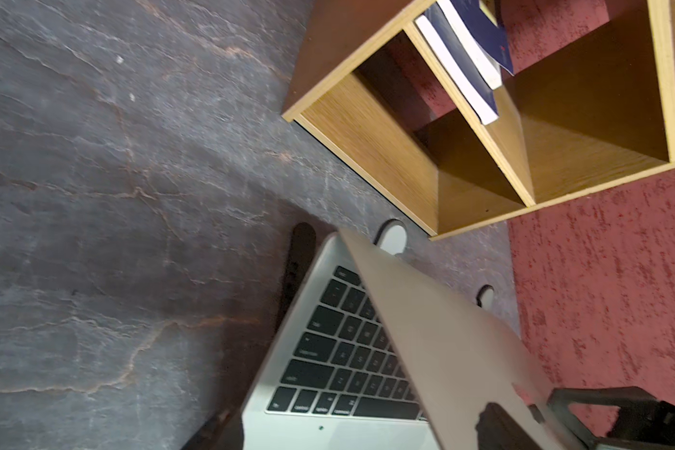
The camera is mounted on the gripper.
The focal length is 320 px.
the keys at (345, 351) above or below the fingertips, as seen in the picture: Above
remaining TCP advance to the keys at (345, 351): 114 millimeters
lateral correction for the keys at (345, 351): Left
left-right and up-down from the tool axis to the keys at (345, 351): 10 millimeters to the left; 90 millimeters down
